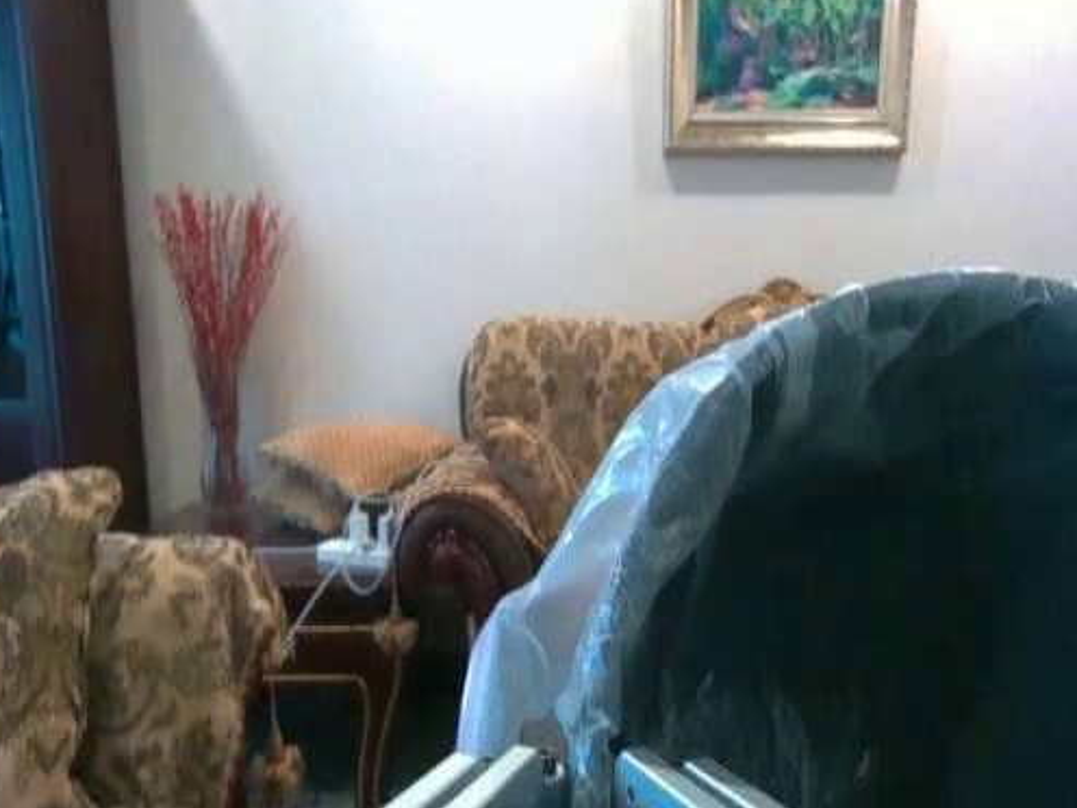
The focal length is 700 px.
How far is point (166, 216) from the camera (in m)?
2.087
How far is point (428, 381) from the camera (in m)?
2.378
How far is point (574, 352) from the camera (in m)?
2.082
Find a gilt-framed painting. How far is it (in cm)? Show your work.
Position in the image: (787, 61)
Edges: (669, 64), (908, 64)
Apparent span = 908 - 669 = 239 px
Actual span ≈ 78.4 cm
Distance from the camera = focal length * actual span / apparent span = 700 * 78.4 / 239 = 229.6 cm
